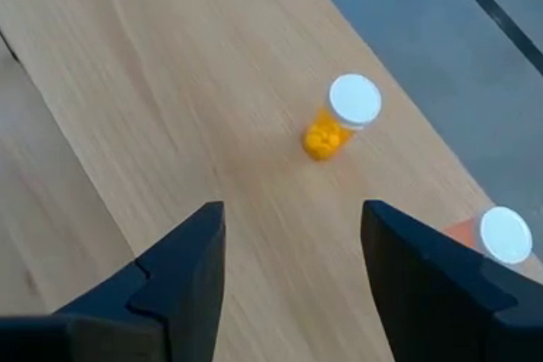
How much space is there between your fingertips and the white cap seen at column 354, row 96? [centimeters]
I'd put it at 12.7 cm.
